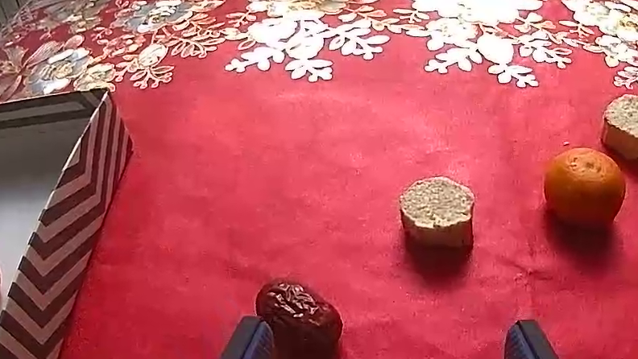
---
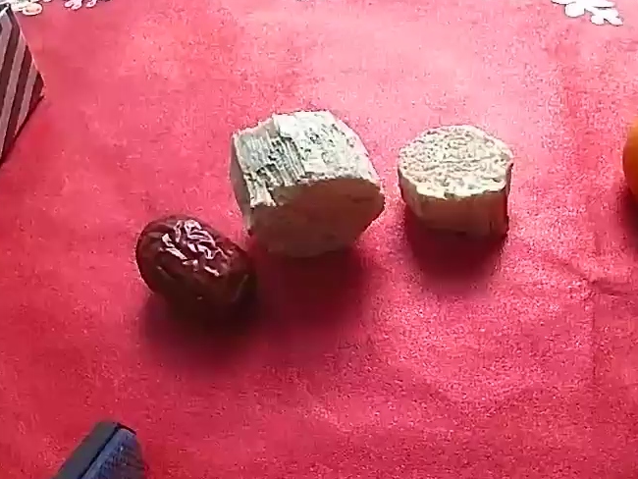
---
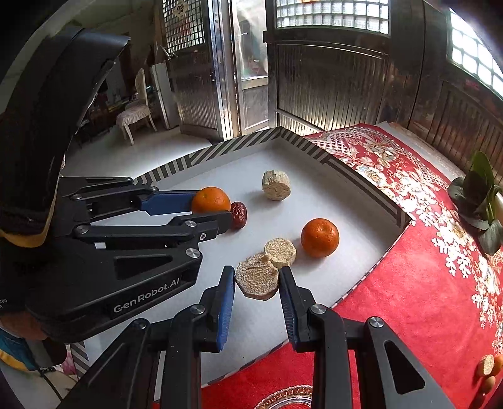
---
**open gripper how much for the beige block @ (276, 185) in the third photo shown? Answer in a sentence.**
The width of the beige block @ (276, 185) in the third photo shown is 2.9 centimetres.

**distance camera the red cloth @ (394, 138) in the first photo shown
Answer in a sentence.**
The range from the camera to the red cloth @ (394, 138) in the first photo shown is 21.8 centimetres.

